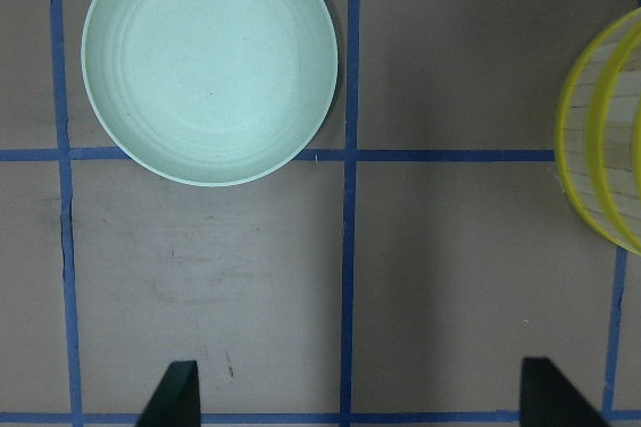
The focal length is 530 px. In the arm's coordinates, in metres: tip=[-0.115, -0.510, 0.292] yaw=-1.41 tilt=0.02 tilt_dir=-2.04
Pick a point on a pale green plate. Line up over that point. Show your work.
Pale green plate: pixel (210, 53)
Spot straight below the gripper: (325, 210)
Offset right in the picture ≈ -0.094 m
Offset up in the picture ≈ 0.134 m
Picture right, in the arm's axes = (cos(yaw), sin(yaw)) = (cos(-1.41), sin(-1.41)) = (0.160, -0.987)
Picture up, in the arm's axes = (-sin(yaw), cos(yaw)) = (0.987, 0.160)
Move = offset right × picture right + offset up × picture up = -0.094 × (0.160, -0.987) + 0.134 × (0.987, 0.160) = (0.117, 0.114) m
Goal = tip + move = (-0.115, -0.510) + (0.117, 0.114) = (0.002, -0.396) m
Length of the move = √(0.117² + 0.114²) = 0.163 m
Lined up before moving (within 0.02 m)? 0.163 ≥ 0.02, so no
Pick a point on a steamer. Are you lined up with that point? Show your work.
Steamer: pixel (618, 149)
Spot straight below the gripper: (325, 210)
Offset right in the picture ≈ 0.198 m
Offset up in the picture ≈ 0.055 m
Picture right, in the arm's axes = (cos(yaw), sin(yaw)) = (cos(-1.41), sin(-1.41)) = (0.160, -0.987)
Picture up, in the arm's axes = (-sin(yaw), cos(yaw)) = (0.987, 0.160)
Move = offset right × picture right + offset up × picture up = 0.198 × (0.160, -0.987) + 0.055 × (0.987, 0.160) = (0.086, -0.187) m
Goal = tip + move = (-0.115, -0.510) + (0.086, -0.187) = (-0.029, -0.697) m
Length of the move = √(0.086² + (-0.187)²) = 0.206 m
Lined up (within 0.02 m)? 0.206 ≥ 0.02, so no
